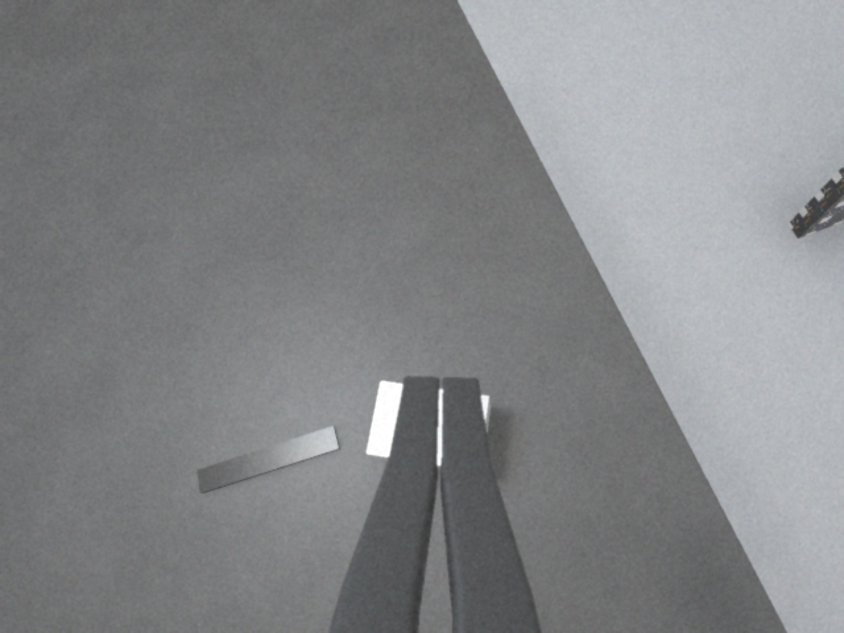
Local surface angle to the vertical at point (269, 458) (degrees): 90
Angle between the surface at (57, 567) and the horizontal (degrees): 0
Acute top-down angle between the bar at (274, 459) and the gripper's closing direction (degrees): 18
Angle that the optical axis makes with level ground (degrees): 69
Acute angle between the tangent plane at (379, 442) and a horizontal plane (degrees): 0
